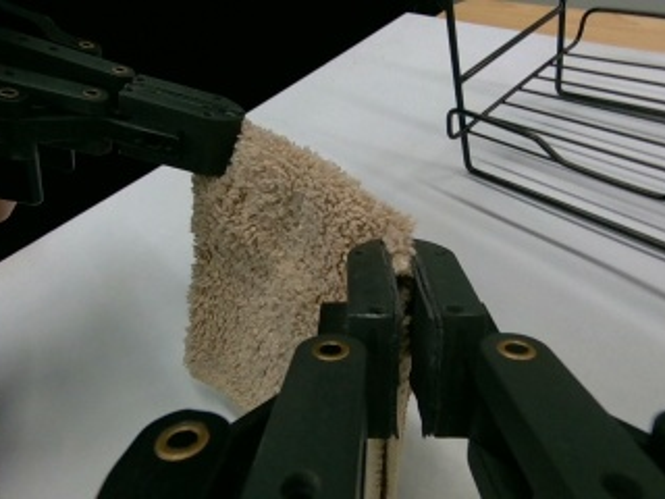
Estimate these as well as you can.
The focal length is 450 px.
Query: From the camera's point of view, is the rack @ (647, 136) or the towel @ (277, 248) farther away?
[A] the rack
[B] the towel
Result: [A] the rack
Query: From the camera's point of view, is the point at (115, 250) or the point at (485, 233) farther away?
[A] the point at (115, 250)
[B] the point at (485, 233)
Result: [A] the point at (115, 250)
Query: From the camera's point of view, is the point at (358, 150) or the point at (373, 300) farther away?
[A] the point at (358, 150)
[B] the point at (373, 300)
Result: [A] the point at (358, 150)
